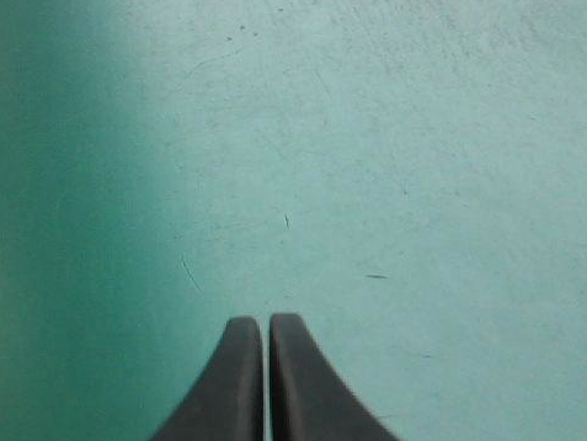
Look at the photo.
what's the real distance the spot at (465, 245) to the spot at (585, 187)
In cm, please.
7.4cm.

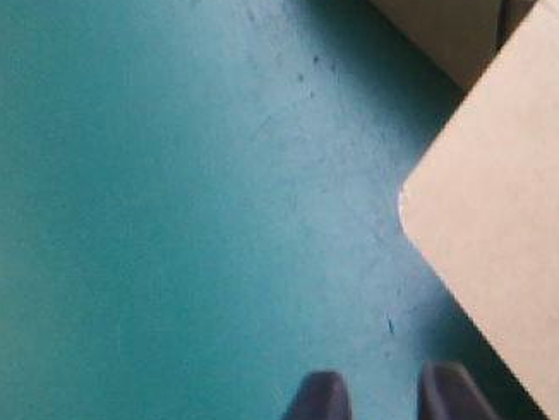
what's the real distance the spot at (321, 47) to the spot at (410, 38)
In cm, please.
4.6cm.

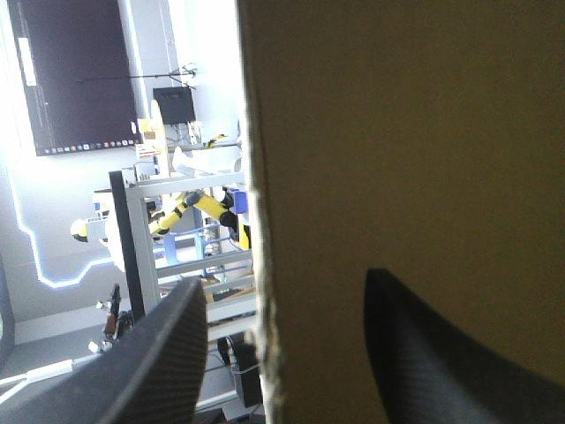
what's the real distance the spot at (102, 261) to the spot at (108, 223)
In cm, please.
191.3cm.

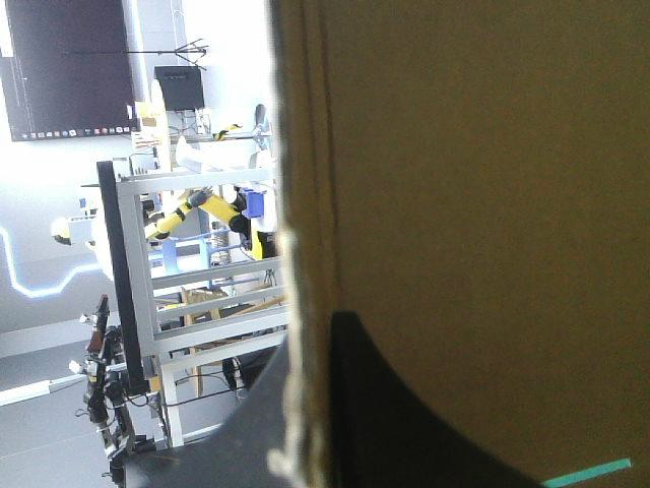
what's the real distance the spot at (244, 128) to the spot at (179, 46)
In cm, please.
147.8cm.

